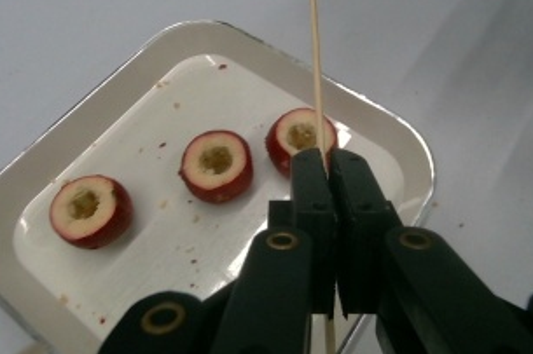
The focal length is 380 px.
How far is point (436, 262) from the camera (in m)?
0.06
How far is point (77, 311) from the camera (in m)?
0.15
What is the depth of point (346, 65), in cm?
20.4
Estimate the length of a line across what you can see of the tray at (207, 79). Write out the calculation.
Real size ≈ 15.1 cm
Opposite edges: (14, 315), (300, 63)
Size in pixels = √((300 − 14)² + (315 − 63)²) = 381 px
